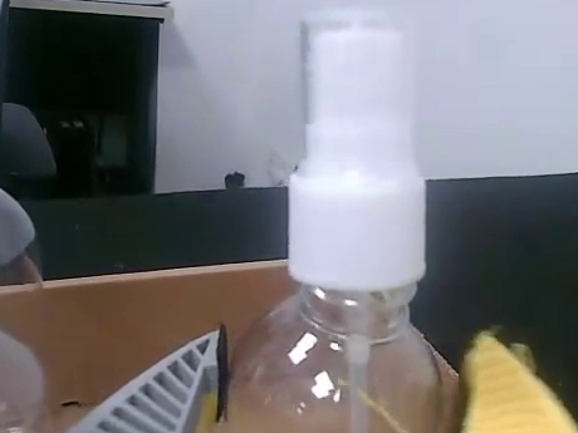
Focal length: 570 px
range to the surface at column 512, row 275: 36.7 cm
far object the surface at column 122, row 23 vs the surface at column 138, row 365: the surface at column 122, row 23
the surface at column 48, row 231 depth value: 34.0 cm
